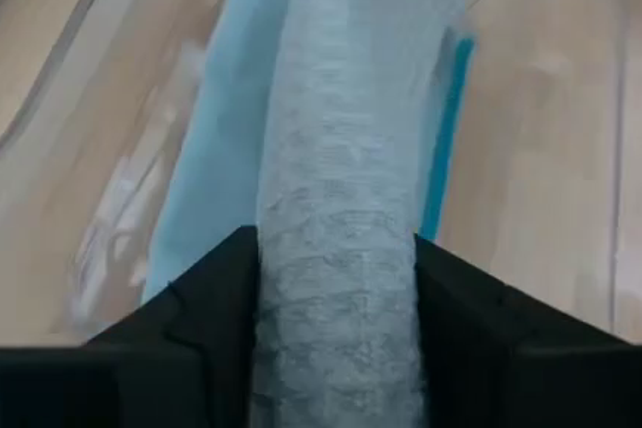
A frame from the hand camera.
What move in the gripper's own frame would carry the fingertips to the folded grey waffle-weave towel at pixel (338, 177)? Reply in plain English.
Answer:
0.1cm to the right, 2.2cm up and 1.0cm back, gripper frame.
